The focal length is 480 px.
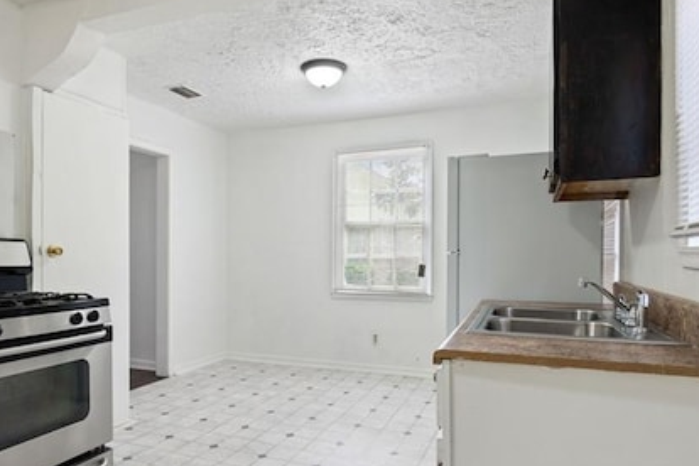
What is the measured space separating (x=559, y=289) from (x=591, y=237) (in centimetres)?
39

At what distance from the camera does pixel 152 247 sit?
16.0 feet

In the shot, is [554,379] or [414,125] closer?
[554,379]

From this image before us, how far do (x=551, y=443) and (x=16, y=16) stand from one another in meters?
3.29

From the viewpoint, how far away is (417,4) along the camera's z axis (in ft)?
9.08

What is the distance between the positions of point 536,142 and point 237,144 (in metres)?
3.12

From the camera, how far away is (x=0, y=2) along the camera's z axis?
259cm

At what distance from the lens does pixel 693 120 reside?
1.49 meters

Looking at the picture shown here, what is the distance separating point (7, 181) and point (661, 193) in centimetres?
310

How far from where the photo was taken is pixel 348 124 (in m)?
5.12

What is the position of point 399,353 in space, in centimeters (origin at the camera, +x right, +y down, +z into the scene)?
(49, 121, 480)

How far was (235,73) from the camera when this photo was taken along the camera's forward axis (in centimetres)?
369

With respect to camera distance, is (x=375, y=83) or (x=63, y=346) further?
(x=375, y=83)

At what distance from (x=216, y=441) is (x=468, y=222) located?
223 centimetres

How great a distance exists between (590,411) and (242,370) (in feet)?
13.3

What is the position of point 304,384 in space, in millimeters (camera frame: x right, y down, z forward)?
(-421, 1401, 4365)

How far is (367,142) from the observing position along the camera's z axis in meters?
5.05

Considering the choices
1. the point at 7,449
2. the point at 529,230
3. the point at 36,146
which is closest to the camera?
the point at 7,449

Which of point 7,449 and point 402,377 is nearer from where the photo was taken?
point 7,449

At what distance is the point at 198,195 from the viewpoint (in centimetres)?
502

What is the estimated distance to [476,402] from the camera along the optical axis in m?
1.36

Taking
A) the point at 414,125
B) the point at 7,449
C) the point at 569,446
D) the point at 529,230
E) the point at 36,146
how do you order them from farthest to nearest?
the point at 414,125 > the point at 529,230 > the point at 36,146 > the point at 7,449 > the point at 569,446

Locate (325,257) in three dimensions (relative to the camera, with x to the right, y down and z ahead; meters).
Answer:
(-0.27, 0.27, 5.13)
